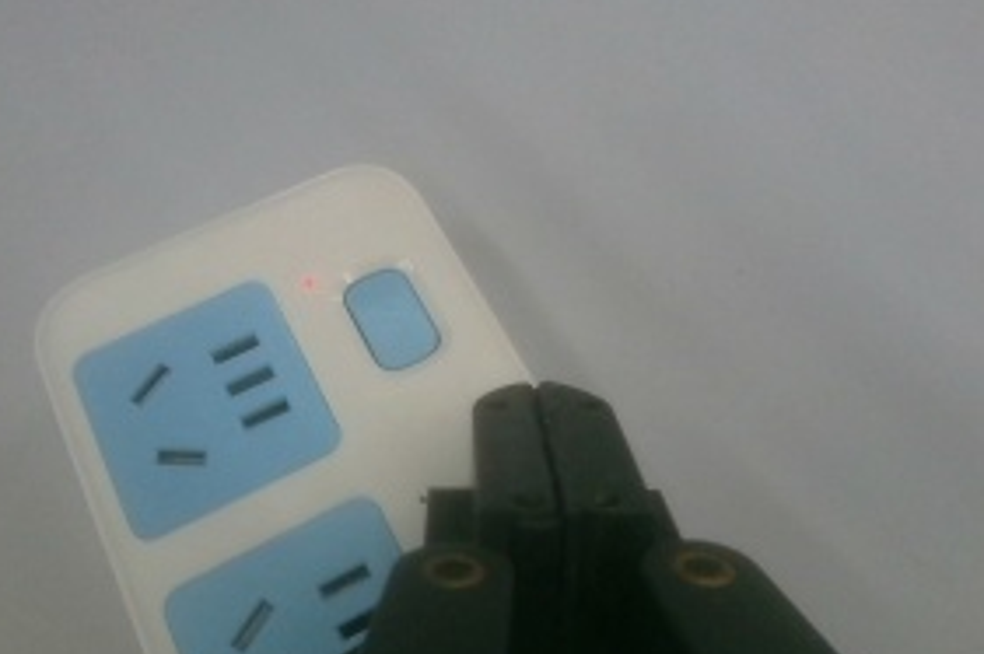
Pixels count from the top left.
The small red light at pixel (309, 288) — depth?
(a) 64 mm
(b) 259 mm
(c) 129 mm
(c)
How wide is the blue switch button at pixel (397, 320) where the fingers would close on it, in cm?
1.2 cm
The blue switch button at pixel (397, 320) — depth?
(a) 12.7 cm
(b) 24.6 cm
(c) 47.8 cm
(a)
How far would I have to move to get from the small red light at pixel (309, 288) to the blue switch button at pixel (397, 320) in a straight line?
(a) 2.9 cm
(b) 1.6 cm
(b)
